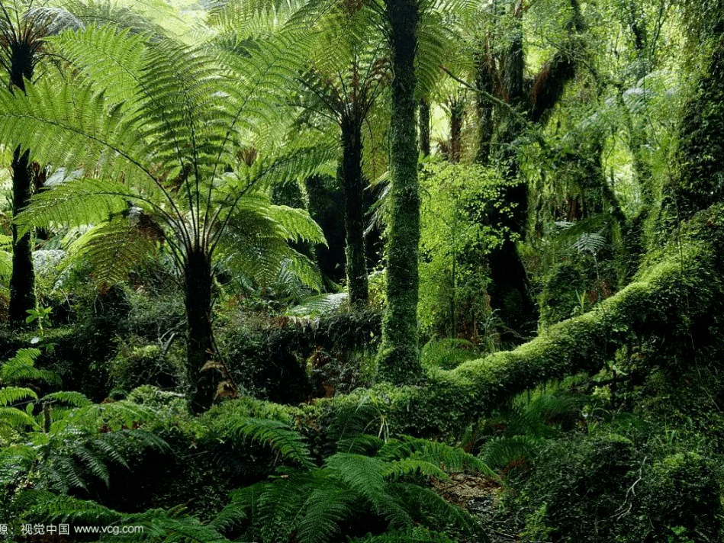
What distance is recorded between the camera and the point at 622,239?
16.1 feet

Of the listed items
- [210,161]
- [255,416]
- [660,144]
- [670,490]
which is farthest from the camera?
[660,144]

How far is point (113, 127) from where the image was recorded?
344 centimetres

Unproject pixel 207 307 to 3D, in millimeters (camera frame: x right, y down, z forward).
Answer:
(-958, 226, 3383)

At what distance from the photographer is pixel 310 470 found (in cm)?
238

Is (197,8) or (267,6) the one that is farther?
(197,8)

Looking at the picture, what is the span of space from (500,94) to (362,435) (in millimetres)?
4749

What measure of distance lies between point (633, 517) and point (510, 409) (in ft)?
3.42

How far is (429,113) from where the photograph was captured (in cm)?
892

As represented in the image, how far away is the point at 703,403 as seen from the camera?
3084mm

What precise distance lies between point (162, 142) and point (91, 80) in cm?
63

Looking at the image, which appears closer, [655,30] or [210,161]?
[210,161]

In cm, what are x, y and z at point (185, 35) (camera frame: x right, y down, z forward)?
(-254, -340, 784)

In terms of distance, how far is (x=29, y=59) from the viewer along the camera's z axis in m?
6.05

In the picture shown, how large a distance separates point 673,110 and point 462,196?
194cm

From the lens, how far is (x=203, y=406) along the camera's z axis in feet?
10.6

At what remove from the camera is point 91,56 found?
3.32 m

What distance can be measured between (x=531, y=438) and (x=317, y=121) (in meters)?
4.51

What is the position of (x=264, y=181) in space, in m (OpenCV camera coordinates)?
(-0.68, -0.63, 3.79)

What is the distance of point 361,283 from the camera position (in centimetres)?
570

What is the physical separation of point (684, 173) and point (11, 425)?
4.26 m

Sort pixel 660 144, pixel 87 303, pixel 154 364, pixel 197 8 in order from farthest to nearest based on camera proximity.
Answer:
pixel 197 8
pixel 87 303
pixel 154 364
pixel 660 144

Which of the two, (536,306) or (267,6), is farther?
(536,306)
